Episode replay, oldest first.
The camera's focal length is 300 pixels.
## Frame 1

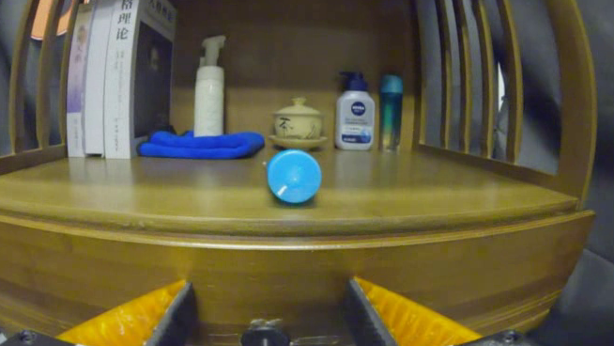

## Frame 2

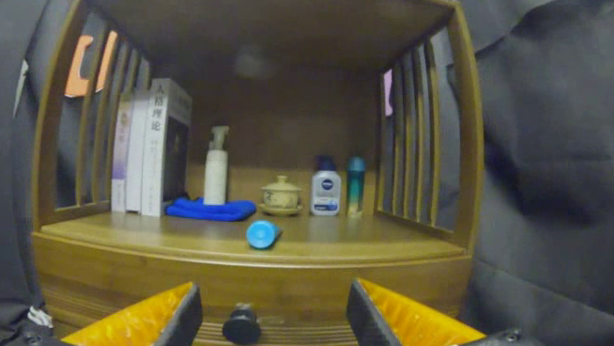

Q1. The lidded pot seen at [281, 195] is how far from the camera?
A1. 22.3 inches

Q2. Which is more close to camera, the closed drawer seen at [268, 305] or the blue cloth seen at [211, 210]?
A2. the closed drawer

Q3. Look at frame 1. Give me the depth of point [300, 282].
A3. 5.9 inches

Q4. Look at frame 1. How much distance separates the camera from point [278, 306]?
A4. 5.9 inches

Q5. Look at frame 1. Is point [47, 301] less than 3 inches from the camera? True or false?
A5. false

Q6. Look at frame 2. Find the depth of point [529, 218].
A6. 26.2 inches

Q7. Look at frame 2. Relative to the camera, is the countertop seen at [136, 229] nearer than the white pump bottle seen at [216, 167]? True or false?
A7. true

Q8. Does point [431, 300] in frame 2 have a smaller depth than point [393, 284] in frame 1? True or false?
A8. false

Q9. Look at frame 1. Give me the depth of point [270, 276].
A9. 5.8 inches

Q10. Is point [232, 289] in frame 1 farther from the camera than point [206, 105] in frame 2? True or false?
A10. false

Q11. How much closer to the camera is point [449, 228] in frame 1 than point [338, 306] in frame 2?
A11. 3.9 inches

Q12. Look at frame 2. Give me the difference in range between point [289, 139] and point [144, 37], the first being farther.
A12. 8.2 inches

